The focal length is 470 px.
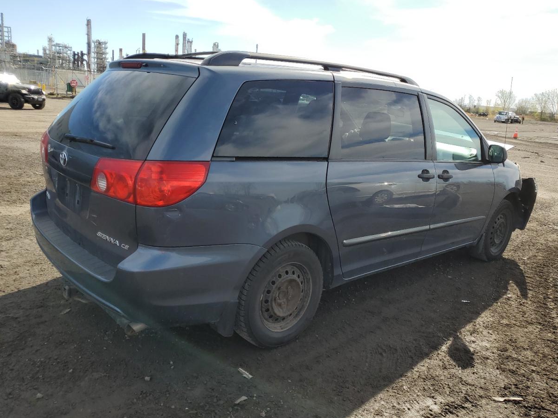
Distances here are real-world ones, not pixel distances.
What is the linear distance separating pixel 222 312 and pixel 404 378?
1252 millimetres

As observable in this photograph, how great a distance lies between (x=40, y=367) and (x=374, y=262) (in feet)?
8.05

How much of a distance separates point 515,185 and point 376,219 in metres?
2.53

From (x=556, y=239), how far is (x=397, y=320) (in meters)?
3.83

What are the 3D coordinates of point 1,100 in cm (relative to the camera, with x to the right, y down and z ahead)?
(-1385, -542, 2322)

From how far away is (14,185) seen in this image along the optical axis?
22.8 ft

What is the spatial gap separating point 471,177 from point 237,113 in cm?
275

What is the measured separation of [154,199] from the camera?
2.45 metres

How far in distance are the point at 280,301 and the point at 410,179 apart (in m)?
1.51

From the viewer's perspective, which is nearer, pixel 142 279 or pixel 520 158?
pixel 142 279

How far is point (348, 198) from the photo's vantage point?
3.30m

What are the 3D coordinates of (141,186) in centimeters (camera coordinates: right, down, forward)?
(-73, -12, 245)

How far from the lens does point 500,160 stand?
474 cm

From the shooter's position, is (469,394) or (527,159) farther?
(527,159)

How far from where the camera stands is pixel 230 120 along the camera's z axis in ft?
8.87

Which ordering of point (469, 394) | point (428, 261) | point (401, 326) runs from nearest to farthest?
point (469, 394), point (401, 326), point (428, 261)

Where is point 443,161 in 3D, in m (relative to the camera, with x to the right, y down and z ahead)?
(1.48, -0.43, 4.23)

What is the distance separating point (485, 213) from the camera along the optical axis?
16.0 ft

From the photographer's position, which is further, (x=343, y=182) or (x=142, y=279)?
(x=343, y=182)

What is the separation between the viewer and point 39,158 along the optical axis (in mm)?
9277

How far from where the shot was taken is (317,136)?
125 inches

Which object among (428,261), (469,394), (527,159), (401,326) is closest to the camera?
(469,394)

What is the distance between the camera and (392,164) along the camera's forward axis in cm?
370
